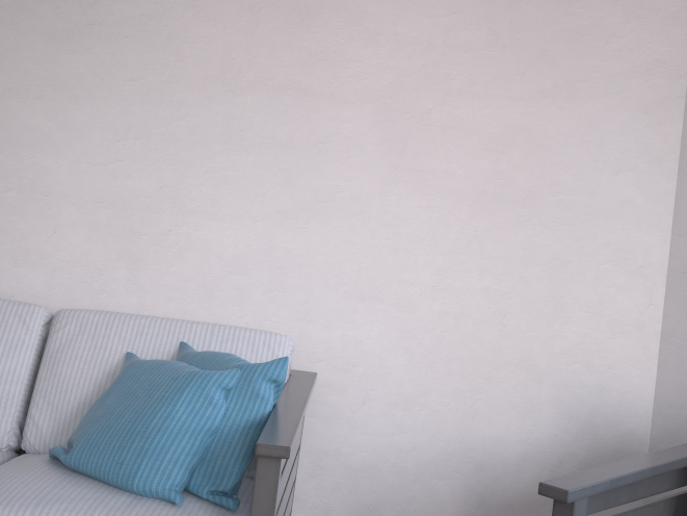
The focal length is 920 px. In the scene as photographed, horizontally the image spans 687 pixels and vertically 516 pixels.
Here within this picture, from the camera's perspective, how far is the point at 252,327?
273cm

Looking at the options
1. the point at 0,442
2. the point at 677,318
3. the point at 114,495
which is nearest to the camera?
the point at 114,495

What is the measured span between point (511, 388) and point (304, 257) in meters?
0.72

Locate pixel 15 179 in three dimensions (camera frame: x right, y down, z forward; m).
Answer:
(-0.96, -0.23, 2.76)

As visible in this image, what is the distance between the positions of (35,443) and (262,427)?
66 cm

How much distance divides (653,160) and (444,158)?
24.6 inches

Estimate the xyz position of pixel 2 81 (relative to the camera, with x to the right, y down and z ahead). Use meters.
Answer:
(-1.00, -0.52, 2.76)

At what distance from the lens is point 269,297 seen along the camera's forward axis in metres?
2.73

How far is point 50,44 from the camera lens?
9.04ft

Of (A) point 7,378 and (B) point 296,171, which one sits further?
(B) point 296,171

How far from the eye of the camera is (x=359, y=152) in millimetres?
2724

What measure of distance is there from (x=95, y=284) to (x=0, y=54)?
74 cm

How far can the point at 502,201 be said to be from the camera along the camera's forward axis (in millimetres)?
2710

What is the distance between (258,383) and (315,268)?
23.9 inches

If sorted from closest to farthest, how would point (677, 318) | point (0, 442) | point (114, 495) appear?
point (114, 495) < point (0, 442) < point (677, 318)

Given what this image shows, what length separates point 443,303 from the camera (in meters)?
2.71

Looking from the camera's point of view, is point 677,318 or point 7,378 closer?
point 7,378

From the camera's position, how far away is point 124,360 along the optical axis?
2488 millimetres

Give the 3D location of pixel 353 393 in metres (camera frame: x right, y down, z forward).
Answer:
(0.03, 0.40, 2.72)

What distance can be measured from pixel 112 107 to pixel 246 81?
0.40 metres

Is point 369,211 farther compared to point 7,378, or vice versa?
point 369,211

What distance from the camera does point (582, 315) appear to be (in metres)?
2.70

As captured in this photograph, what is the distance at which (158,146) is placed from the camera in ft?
9.00
